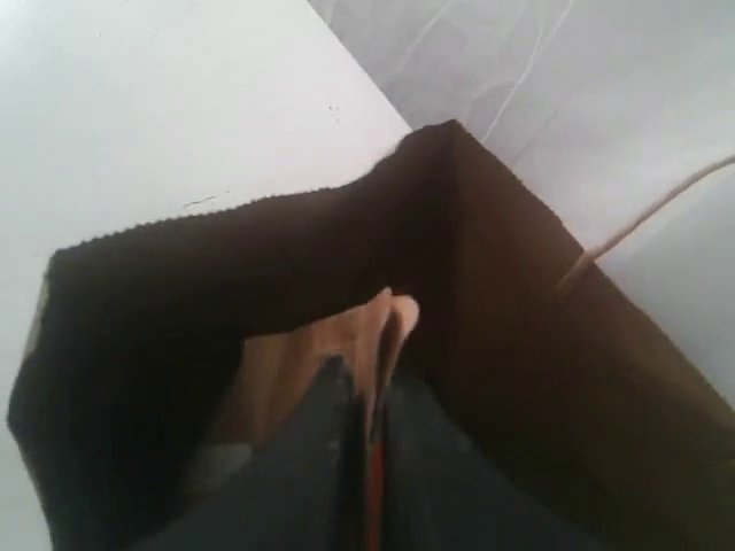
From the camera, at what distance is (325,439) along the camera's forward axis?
0.084 meters

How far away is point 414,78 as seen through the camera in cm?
75.0

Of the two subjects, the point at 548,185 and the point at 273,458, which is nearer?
the point at 273,458

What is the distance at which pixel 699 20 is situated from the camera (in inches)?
18.48

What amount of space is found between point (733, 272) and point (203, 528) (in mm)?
547

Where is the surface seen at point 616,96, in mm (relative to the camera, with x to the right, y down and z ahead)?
(241, -148, 550)

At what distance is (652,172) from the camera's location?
0.540 metres

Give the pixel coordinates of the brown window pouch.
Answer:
[300,365]

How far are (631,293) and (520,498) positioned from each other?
0.564 meters

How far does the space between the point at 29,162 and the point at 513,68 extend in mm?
483

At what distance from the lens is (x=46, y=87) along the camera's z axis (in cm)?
49.1

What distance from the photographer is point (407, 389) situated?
100 mm

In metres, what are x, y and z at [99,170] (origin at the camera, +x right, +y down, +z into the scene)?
(-0.216, -0.065, 0.461)

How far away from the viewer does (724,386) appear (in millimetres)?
530

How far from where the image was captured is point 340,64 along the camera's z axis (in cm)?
65.5

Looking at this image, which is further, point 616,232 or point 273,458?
point 616,232

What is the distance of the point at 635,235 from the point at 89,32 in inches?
22.24

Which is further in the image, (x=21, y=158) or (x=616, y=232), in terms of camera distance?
(x=616, y=232)
